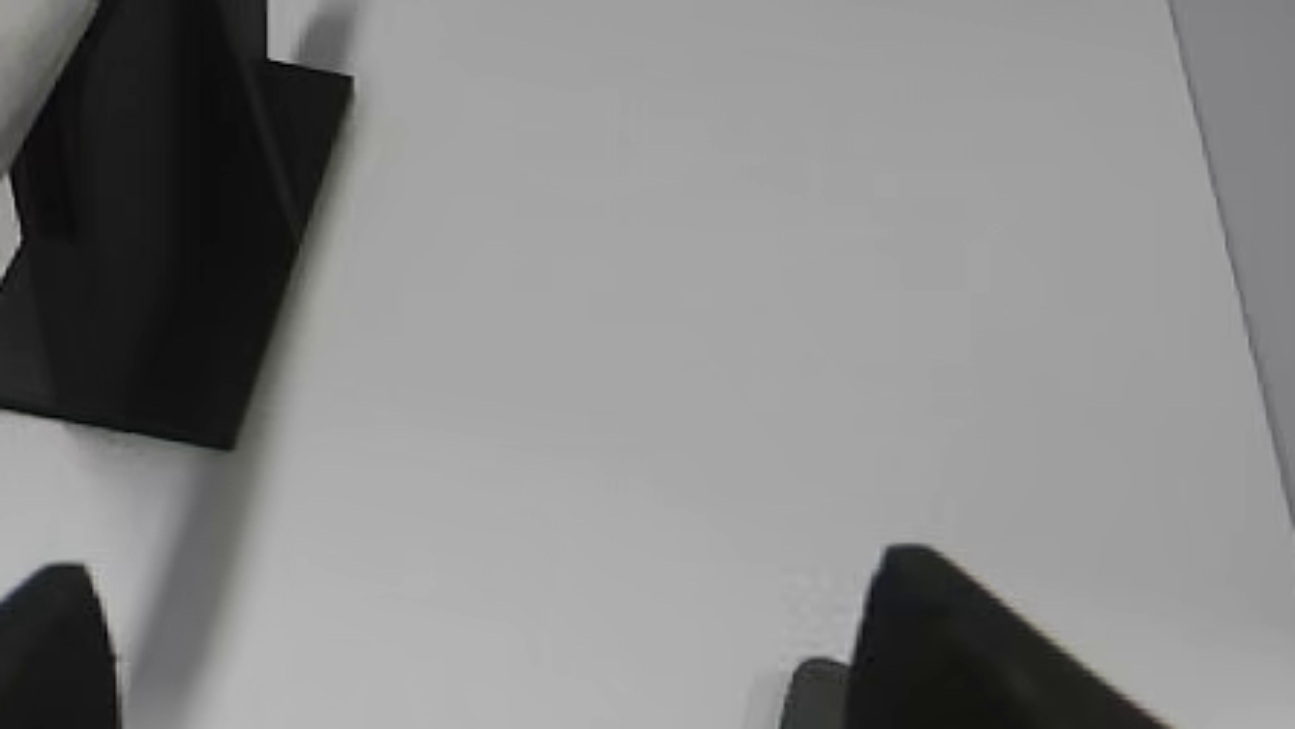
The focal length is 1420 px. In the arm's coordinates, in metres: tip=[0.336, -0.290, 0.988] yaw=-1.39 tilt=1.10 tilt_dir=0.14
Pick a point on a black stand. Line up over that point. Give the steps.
Black stand: at (172, 108)
Spot straight below the gripper: below the image
Gap right in the image ≈ -0.066 m
Gap up in the image ≈ 0.232 m
Image right, in the arm's axes = (cos(yaw), sin(yaw)) = (cos(-1.39), sin(-1.39)) = (0.180, -0.984)
Image up, in the arm's axes = (-sin(yaw), cos(yaw)) = (0.984, 0.180)
Move = gap right * image right + gap up * image up = -0.066 * (0.180, -0.984) + 0.232 * (0.984, 0.180) = (0.216, 0.107) m
New position = tip + move = (0.336, -0.290) + (0.216, 0.107) = (0.552, -0.183) m
Distance to move = sqrt(0.216^2 + 0.107^2) = 0.241 m
Lined up already (within 0.02 m)? 0.241 >= 0.02, so no
